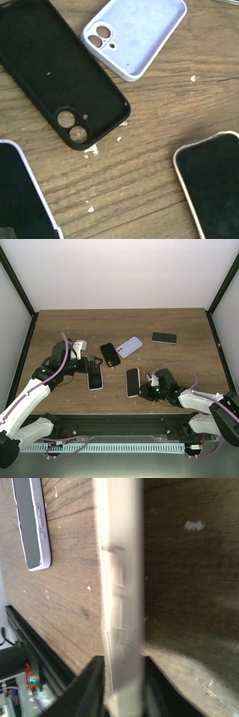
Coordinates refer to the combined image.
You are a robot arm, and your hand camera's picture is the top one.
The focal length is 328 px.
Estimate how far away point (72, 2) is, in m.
0.347
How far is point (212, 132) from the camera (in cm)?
38.8
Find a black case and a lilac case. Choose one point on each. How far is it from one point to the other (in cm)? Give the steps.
Black case: at (53, 70), depth: about 30.5 cm
Lilac case: at (136, 22), depth: about 37.8 cm
Offset in the image plane: about 9.8 cm
Depth offset = 37.8 - 30.5 = 7.3 cm
Total distance = sqrt(offset in the image plane^2 + depth offset^2) = sqrt(9.8^2 + 7.3^2) = 12.2 cm
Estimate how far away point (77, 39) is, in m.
0.322
